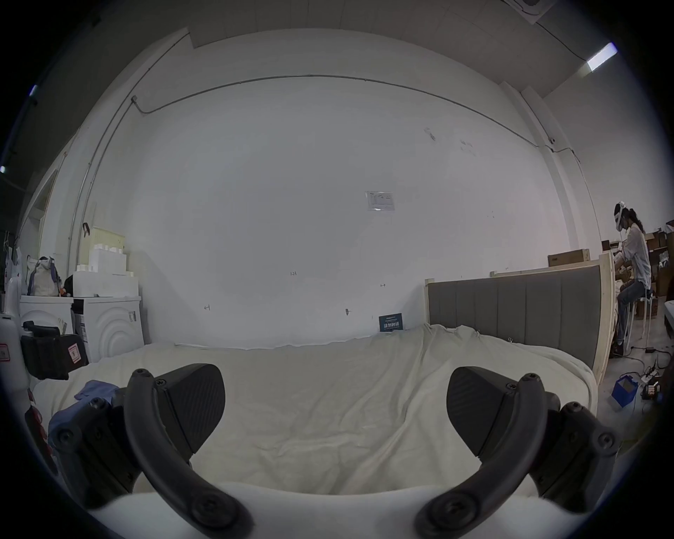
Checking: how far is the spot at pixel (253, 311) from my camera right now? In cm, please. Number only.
123.4
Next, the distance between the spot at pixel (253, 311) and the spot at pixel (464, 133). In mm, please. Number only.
2940
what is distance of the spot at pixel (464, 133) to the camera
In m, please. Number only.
1.753
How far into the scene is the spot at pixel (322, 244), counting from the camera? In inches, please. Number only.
53.3
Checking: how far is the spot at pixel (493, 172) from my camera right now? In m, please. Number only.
1.750
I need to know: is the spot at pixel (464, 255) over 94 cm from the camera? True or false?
true
